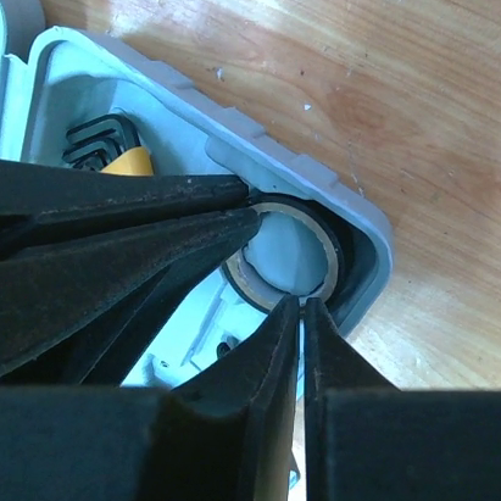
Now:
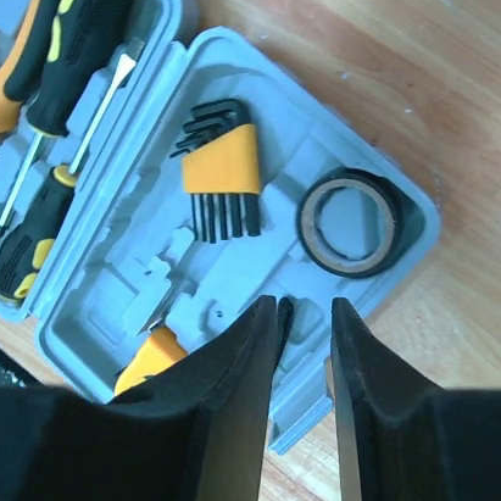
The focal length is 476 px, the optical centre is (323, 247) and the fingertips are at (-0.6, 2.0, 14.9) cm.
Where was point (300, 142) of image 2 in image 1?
[204, 163]
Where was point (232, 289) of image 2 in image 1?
[169, 339]
